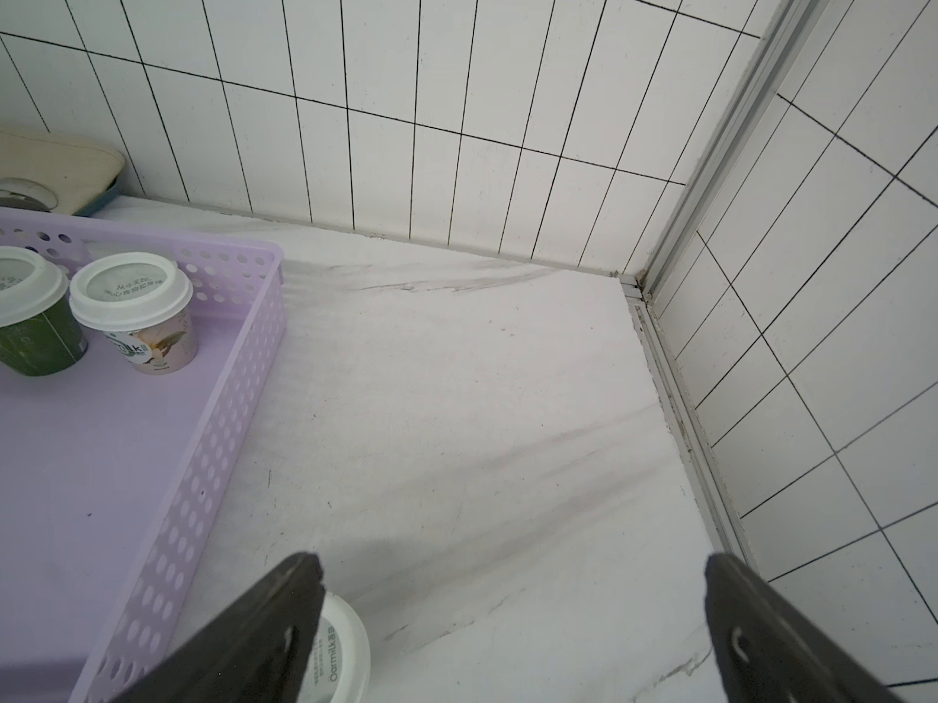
[request] Sideways direction to move the gripper away from the yogurt cup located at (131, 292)?
[reply] right
[request] For alignment with the gripper, which side of the frame should the lilac basket located at (99, 449) be shifted toward?
[reply] right
[request] Considering only the image's vertical axis, to reach the lilac basket located at (99, 449), which way does the yogurt cup need to move?
[reply] down
